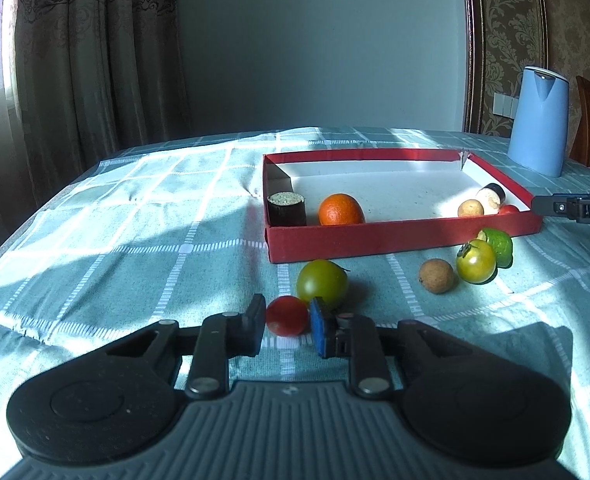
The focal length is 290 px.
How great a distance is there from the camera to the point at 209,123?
1.240 metres

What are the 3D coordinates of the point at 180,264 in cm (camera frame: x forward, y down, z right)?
(23.5, 2.1, -9.8)

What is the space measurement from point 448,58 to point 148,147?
3.758 feet

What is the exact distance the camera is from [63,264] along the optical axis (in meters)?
0.229

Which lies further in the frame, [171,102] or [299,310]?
[171,102]

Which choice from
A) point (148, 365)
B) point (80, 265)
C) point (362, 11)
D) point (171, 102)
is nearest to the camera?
point (148, 365)

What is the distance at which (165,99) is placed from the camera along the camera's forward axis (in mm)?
1076

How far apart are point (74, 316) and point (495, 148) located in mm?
847

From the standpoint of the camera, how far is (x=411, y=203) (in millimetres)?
316

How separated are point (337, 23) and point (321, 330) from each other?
1.227 meters

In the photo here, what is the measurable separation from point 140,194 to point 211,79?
1.018 metres

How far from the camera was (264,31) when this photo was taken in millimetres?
979

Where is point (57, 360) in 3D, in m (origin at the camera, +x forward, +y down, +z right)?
(0.136, 0.085, -0.163)

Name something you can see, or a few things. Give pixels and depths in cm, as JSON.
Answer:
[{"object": "red tray", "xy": [395, 240], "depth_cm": 23.0}, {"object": "yellow-green tomato", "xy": [475, 261], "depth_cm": 19.0}, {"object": "small red tomato", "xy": [287, 316], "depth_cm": 16.1}, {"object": "bigger green tomato", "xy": [322, 284], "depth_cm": 17.7}, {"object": "brown round fruit", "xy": [437, 276], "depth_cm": 18.8}, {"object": "lime", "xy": [499, 246], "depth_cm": 20.3}]

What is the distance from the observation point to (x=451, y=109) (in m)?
1.009

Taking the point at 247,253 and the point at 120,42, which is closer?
the point at 247,253

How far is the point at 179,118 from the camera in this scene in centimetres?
120.1

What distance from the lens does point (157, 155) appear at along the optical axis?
0.513 meters
